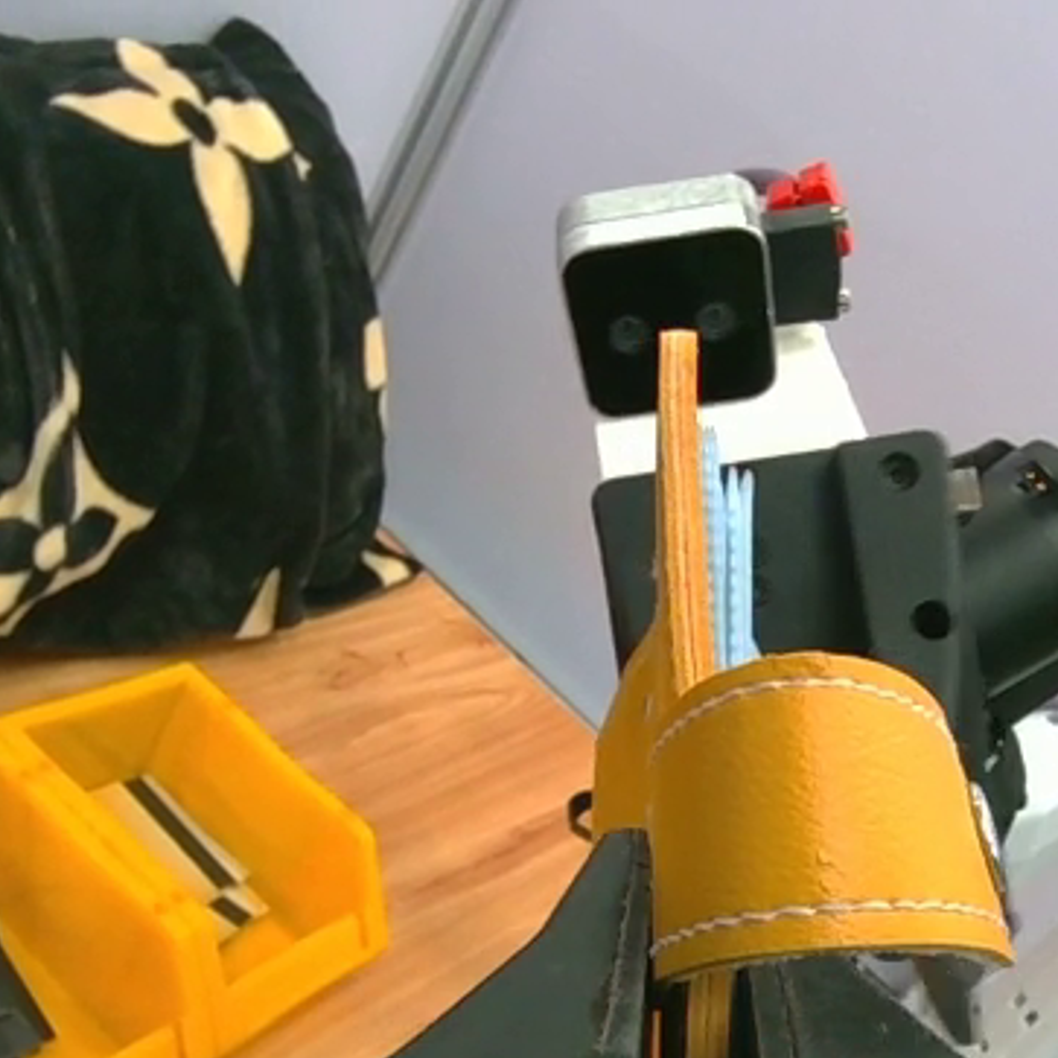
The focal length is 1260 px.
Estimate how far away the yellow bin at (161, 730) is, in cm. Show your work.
Real span ~ 18.5 cm
Edge pixels: (117, 686), (326, 985)
Span in the image = sqrt((326 - 117)**2 + (985 - 686)**2) = 365 px
Depth = focal length * real span / span in the image = 1260 * 18.5 / 365 = 63.9 cm
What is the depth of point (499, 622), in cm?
109.9
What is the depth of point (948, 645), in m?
0.233
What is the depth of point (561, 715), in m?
0.972
